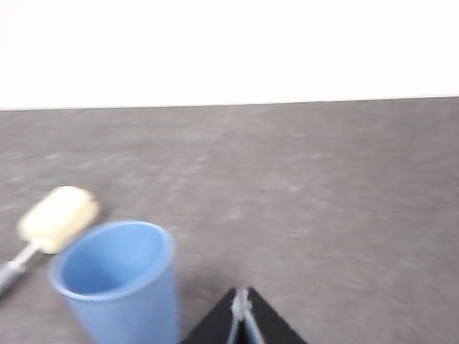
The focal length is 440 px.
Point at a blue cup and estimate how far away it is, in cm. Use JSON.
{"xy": [114, 276], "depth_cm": 36.5}
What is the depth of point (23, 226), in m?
0.490
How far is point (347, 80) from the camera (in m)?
0.730
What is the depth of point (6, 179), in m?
0.662
